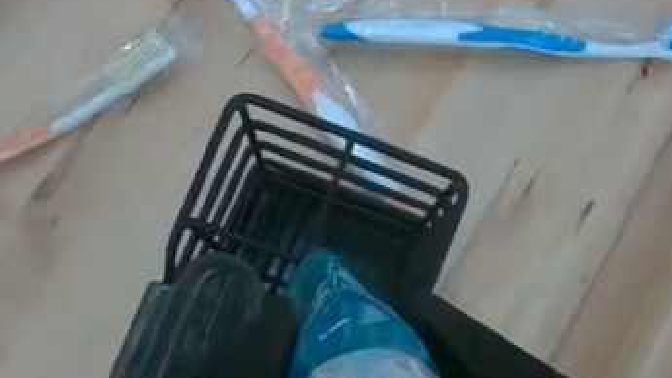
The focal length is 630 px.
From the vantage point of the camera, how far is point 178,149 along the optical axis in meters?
0.283

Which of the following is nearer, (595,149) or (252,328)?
(252,328)

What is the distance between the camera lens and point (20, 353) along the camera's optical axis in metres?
0.260

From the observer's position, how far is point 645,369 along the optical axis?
26.6 cm

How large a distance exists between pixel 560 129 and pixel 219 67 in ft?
0.518

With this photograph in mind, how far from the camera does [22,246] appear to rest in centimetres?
27.1

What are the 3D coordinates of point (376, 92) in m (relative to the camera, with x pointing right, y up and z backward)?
(0.018, 0.044, -0.292)

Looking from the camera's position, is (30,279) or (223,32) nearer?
(30,279)

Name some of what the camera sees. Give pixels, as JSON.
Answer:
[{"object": "small black wire-mesh caddy", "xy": [326, 193]}]

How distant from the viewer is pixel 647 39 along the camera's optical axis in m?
0.298

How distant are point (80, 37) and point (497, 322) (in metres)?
0.230

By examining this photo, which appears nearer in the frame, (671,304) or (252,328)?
(252,328)

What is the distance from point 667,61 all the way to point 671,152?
0.044 meters

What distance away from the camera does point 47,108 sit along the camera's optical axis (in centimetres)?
28.3

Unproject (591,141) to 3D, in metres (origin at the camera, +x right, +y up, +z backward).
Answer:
(0.114, 0.021, -0.289)

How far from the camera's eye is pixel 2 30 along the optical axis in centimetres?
29.4

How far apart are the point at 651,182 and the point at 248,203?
17.8 centimetres

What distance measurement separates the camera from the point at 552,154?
287 mm
